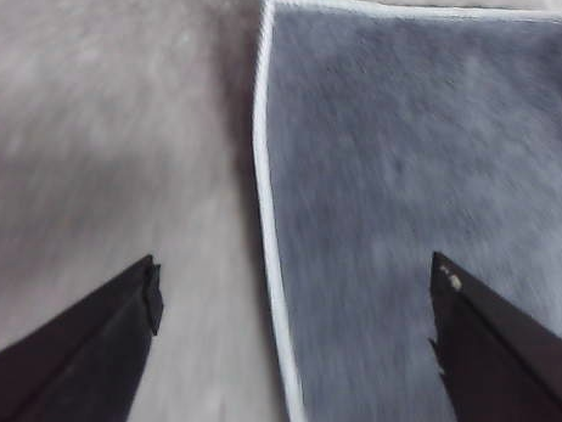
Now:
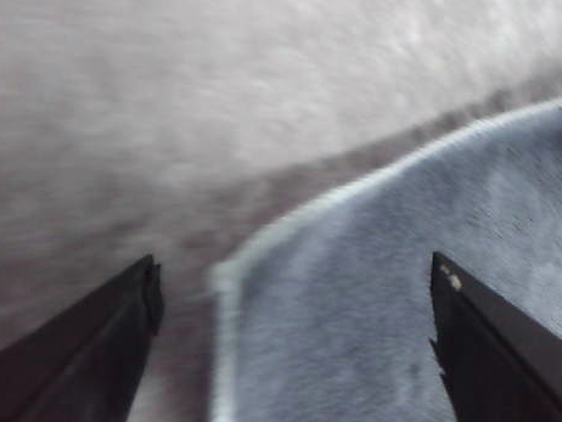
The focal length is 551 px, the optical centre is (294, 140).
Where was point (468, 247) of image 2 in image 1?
[447, 102]
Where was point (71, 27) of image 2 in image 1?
out of view
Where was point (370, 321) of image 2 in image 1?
[364, 118]
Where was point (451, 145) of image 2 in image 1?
[434, 19]
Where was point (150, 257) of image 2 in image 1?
on the gripper
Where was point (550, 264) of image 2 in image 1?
[520, 145]
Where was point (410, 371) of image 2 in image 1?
[394, 166]
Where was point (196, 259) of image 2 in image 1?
[243, 25]
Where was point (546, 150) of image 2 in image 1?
[518, 58]
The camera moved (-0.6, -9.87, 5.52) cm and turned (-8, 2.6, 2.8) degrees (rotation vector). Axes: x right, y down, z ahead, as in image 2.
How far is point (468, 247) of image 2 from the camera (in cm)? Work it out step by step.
Same point in image 1: (447, 102)
Lens distortion: small
Without the rotation = (447, 102) rotated by (8, -2.6, -2.8) degrees = (419, 17)
Parallax in y = 17 − 247 = -230 px
Pixels from centre = 17 − 140 = -123 px
Depth = (focal length × move down − pixels from centre × move ahead) ÷ parallax = (551 × (-9.87) − (-123) × 5.52) ÷ (-230) = (-5438.37 − (-678.96)) ÷ (-230) = -4759.41 ÷ (-230) = 20.7 cm
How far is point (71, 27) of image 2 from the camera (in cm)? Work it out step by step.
Same point in image 1: out of view, so can't triangulate
Estimated depth ≈ 12.6 cm
